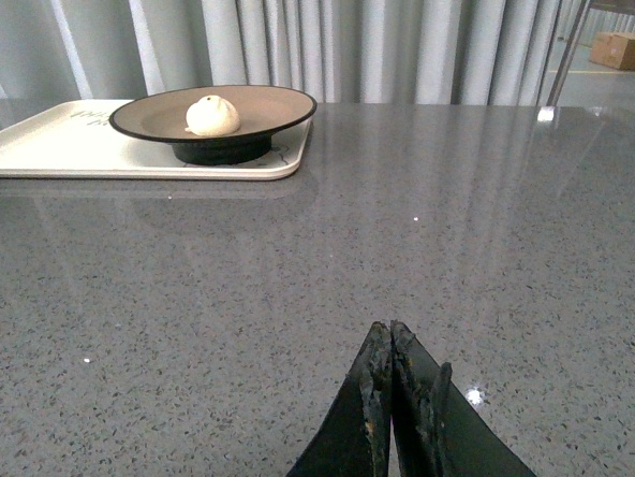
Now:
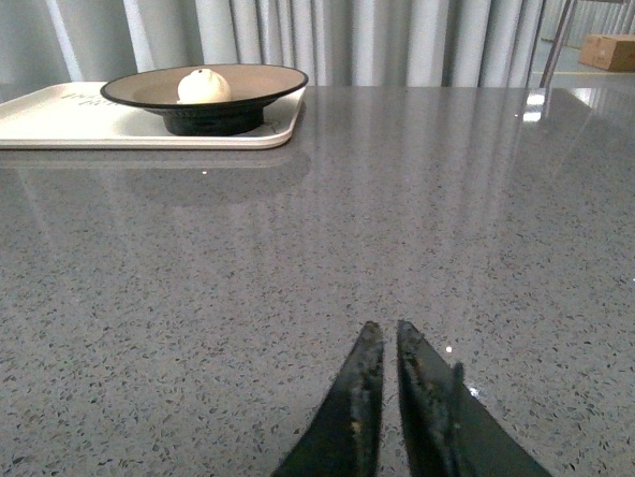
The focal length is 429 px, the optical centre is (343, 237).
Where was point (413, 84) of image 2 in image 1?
[422, 101]
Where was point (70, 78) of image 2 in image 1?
[79, 93]
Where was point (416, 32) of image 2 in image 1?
[426, 50]
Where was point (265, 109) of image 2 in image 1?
[273, 136]
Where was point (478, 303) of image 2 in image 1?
[487, 368]
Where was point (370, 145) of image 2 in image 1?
[378, 175]
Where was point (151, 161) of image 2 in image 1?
[160, 193]
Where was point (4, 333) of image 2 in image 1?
[17, 399]
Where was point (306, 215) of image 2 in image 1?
[314, 260]
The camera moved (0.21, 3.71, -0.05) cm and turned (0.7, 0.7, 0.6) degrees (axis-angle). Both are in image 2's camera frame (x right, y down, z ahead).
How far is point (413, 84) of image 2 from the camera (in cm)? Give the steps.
In image 1: (422, 101)
Lens distortion: small
Corrected for the turn = (422, 101) rotated by (-0.7, -0.7, -0.6) degrees = (415, 106)
Parallax in y = 106 - 84 = 22 px
Pixels from centre = 106 - 237 = -131 px
Depth = (focal length · move down - pixels from centre · move ahead) / parallax = (429 · 3.71 - (-131) · (-0.05)) / 22 = (1591.59 - 6.55) / 22 = 1585.04 / 22 = 72.0 cm
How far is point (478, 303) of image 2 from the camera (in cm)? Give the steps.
In image 1: (487, 368)
Lens distortion: small
Corrected for the turn = (487, 368) rotated by (-0.7, -0.7, -0.6) degrees = (483, 372)
Parallax in y = 372 - 303 = 69 px
Pixels from centre = 372 - 237 = 135 px
Depth = (focal length · move down - pixels from centre · move ahead) / parallax = (429 · 3.71 - 135 · (-0.05)) / 69 = (1591.59 - (-6.75)) / 69 = 1598.34 / 69 = 23.2 cm
